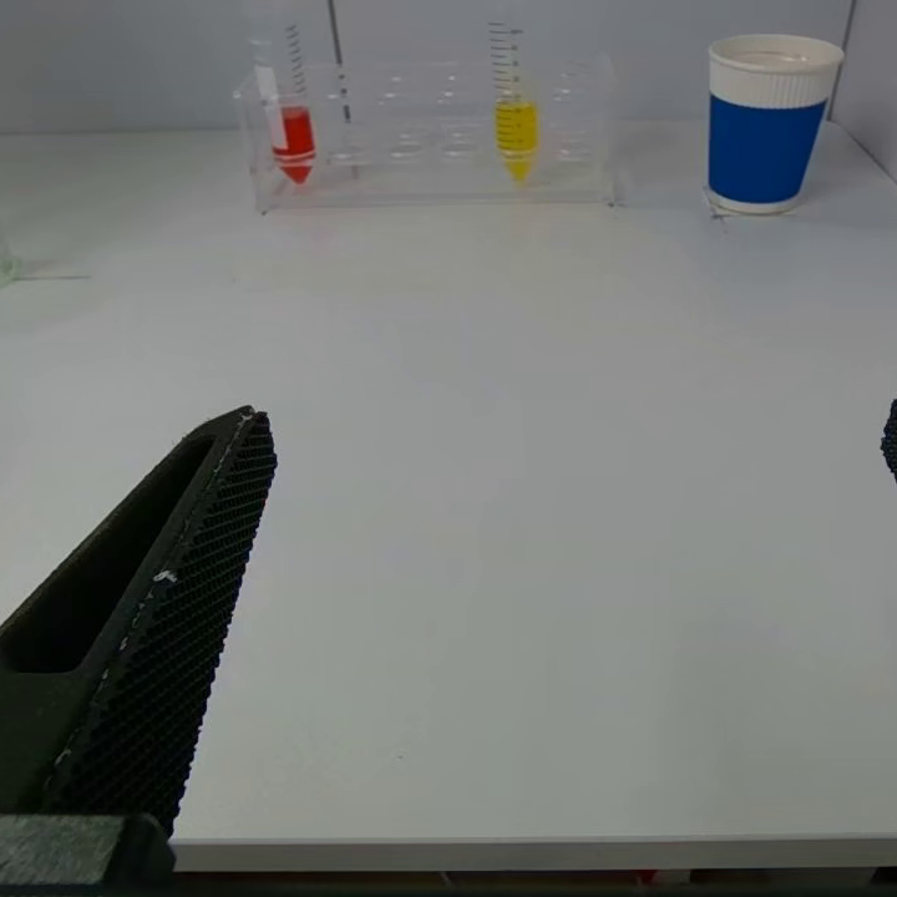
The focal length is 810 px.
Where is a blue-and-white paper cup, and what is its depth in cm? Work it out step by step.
Location: (774, 70)
Edges: (710, 124), (820, 124)
Apparent size = 820 - 710 = 110 px
Physical size ≈ 6.3 cm
Depth = focal length · physical size / apparent size = 810 · 6.3 / 110 = 46.4 cm
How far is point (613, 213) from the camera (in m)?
0.521
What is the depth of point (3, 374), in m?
0.391
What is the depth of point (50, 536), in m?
0.305
